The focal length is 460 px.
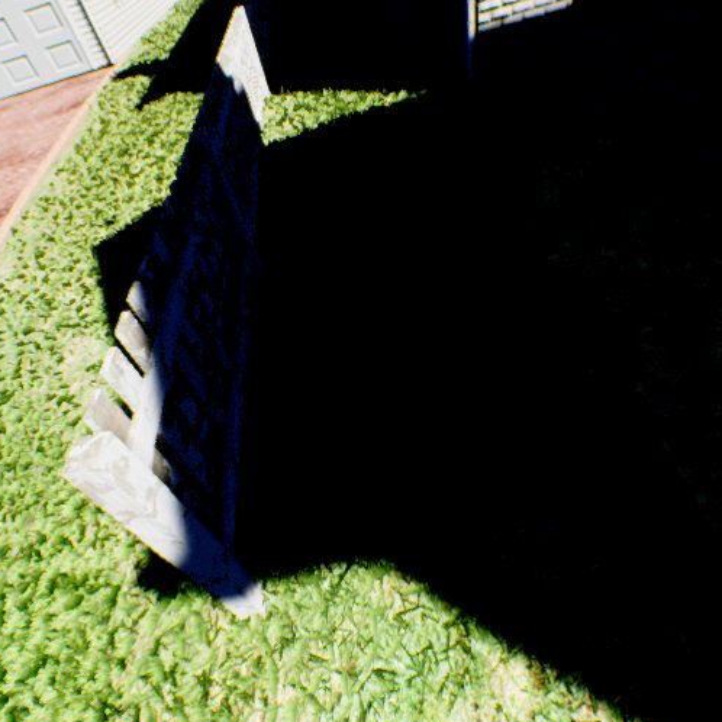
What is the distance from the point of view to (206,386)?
8.01 feet

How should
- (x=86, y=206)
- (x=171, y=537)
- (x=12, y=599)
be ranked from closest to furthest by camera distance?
(x=171, y=537) → (x=12, y=599) → (x=86, y=206)

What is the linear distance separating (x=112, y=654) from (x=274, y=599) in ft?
3.32

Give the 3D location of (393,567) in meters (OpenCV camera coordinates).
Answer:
(0.15, 1.03, 2.38)

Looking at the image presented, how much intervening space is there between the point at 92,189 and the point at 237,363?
6021 mm

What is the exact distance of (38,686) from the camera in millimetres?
2546

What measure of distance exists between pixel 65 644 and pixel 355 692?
1.65 m

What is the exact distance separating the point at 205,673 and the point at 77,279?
506cm

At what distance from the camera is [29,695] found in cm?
249

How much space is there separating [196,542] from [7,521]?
10.2ft

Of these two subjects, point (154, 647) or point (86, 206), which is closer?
point (154, 647)

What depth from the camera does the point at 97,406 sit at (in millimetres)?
1478

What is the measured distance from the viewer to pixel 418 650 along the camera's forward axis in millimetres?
2201

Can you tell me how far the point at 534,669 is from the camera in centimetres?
209

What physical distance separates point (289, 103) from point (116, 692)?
25.5 ft

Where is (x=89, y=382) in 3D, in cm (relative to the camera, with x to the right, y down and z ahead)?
(-277, 21, 452)

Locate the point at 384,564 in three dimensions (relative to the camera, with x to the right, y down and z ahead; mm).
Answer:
(106, 1011, 2364)

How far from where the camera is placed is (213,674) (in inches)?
89.1

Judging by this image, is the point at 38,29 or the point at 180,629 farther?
the point at 38,29

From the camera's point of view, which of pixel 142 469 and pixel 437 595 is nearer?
pixel 142 469

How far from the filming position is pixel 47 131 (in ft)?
32.7

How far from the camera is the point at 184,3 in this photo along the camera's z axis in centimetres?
1995

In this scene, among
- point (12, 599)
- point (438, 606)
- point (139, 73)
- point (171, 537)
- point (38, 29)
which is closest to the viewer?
point (171, 537)
